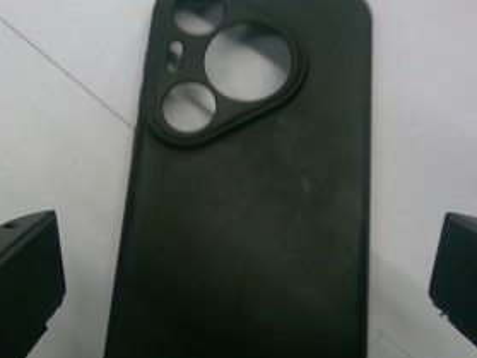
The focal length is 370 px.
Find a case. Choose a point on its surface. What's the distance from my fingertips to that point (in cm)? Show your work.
Where the fingertips would meet: pixel (240, 226), depth ≈ 11.2 cm
Case: pixel (247, 213), depth ≈ 12.1 cm
Forward = object depth − fingertip depth = 12.1 − 11.2 = 0.9 cm
Right of the fingertips ≈ 0.3 cm
Down from the fingertips ≈ -0.4 cm
Distance = √(forward² + right² + down²) = √(0.9² + 0.3² + (-0.4)²) = 1.0 cm
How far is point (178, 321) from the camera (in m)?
0.12
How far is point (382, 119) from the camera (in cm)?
12.9
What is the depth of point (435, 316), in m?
0.12
